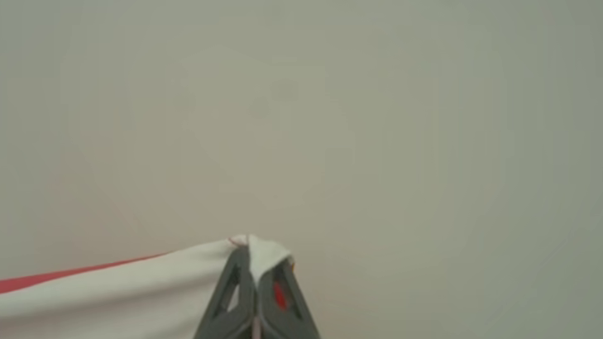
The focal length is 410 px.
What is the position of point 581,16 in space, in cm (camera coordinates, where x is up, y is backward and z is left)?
(8.4, -25.2, -15.6)

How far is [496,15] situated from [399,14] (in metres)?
0.054

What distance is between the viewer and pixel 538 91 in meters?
0.268

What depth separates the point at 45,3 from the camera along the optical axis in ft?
1.036

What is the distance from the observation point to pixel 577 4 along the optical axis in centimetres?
25.1

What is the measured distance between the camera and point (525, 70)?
26.2 cm

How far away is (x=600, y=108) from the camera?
27.3cm

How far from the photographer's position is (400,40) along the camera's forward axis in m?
0.268

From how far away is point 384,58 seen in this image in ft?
0.900

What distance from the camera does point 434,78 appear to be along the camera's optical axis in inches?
10.84

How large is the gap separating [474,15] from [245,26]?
13.7 centimetres

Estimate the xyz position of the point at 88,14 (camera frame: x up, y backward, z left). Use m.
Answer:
(0.114, -0.314, 0.159)

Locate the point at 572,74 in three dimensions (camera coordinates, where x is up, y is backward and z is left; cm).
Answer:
(5.5, -26.3, -16.1)

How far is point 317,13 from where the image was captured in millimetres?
271
